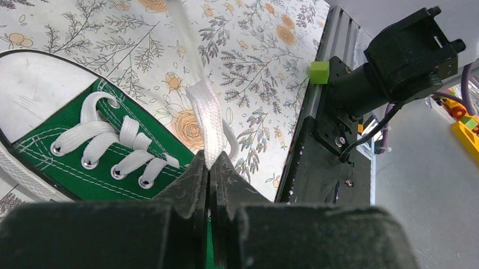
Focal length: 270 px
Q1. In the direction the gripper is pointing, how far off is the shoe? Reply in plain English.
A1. 1.0 cm ahead.

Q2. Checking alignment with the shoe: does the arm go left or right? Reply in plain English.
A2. Left, judging by the image.

